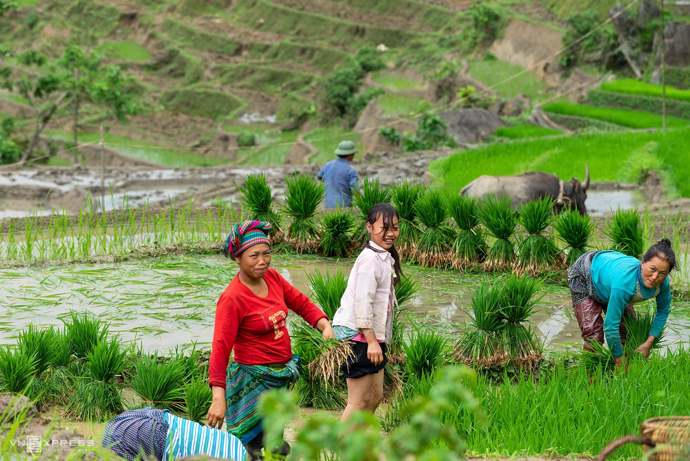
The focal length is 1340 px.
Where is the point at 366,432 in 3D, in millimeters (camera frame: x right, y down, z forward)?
(52, 484, 3219)

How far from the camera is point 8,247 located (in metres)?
13.2

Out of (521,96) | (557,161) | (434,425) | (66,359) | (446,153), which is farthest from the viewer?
(521,96)

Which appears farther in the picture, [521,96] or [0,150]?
[521,96]

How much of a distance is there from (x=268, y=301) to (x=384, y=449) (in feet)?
10.5

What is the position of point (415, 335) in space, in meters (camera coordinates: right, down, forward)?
(0.51, 0.76, 9.78)

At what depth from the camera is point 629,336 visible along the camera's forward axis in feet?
28.4

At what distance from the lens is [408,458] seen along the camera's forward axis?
3531mm

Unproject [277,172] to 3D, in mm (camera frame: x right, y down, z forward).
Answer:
(-1544, -1328, 30734)

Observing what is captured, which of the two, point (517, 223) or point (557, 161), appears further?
point (557, 161)

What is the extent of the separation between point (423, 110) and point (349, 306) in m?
30.8

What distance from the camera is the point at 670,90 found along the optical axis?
40.2 meters

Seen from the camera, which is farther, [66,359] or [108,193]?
[108,193]

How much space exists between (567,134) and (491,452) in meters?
25.9

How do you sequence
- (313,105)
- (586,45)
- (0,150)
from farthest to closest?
1. (313,105)
2. (586,45)
3. (0,150)

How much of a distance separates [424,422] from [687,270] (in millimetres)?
10378

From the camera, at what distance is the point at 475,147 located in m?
29.5

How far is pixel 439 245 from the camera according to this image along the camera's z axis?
12930 millimetres

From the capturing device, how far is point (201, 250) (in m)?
13.7

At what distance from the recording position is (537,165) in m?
23.5

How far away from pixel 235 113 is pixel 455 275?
57.0m

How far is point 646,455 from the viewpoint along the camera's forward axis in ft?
14.5

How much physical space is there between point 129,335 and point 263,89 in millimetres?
69499
